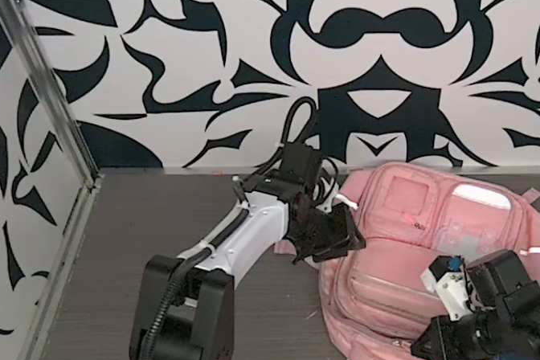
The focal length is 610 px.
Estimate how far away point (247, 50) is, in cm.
107.8
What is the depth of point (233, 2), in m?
1.006
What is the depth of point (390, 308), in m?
0.964
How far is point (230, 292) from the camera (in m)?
0.620
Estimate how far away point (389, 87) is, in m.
1.140
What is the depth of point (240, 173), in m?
1.248
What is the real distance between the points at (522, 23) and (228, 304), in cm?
73.4
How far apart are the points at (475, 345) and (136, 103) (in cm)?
78.8
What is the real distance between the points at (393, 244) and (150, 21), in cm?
55.9
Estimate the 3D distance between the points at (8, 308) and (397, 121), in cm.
75.4
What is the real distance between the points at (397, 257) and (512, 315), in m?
0.344
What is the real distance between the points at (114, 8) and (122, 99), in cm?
18.6
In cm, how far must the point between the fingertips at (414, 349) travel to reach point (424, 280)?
10.7
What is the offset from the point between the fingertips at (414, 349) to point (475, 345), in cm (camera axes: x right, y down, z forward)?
6.5, -2.5, -11.0
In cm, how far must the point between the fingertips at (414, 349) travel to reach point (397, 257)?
19.4
